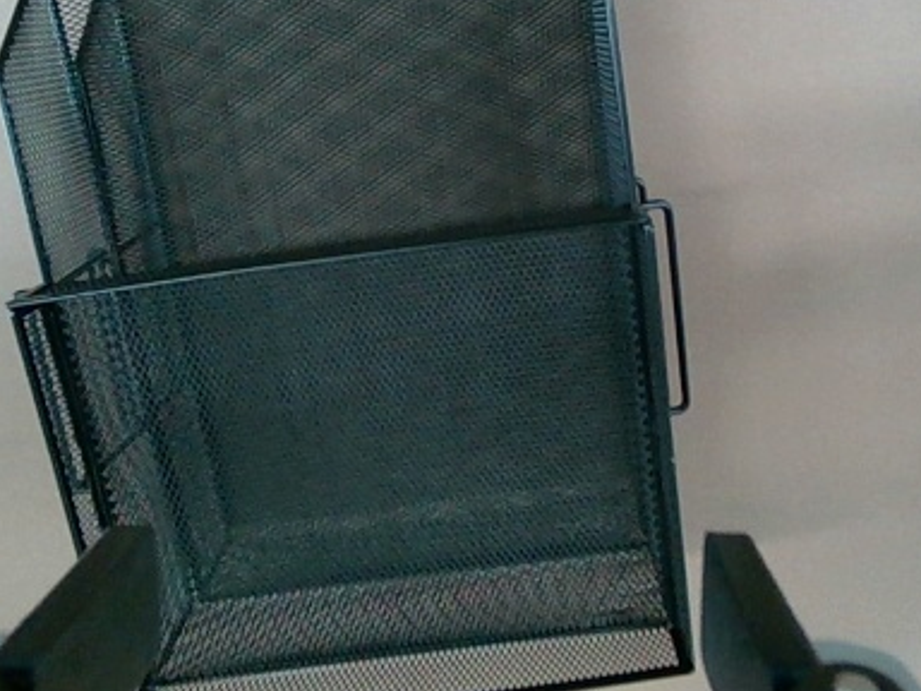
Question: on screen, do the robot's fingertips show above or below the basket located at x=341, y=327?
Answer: below

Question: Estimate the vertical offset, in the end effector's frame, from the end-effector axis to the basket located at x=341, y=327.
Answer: down by 4.1 centimeters

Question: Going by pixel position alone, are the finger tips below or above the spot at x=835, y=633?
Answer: above

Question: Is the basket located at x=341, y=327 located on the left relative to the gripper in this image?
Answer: yep

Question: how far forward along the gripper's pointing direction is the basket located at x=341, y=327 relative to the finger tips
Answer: approx. 34.8 centimeters

